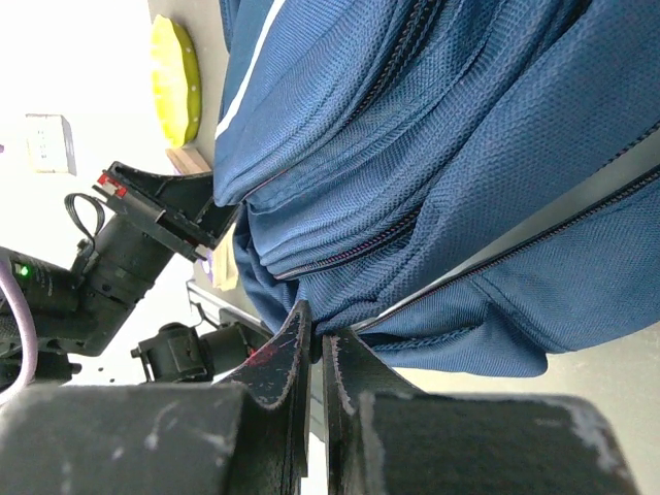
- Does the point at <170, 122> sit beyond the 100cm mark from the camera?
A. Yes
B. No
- B
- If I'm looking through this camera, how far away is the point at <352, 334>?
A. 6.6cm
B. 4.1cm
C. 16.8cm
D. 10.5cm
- D
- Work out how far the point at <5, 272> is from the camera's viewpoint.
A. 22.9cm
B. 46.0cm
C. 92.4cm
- A
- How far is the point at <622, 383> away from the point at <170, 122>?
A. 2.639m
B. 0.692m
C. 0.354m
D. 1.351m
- B
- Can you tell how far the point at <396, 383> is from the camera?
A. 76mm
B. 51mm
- A
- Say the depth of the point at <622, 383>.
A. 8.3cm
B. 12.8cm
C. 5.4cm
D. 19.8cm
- D
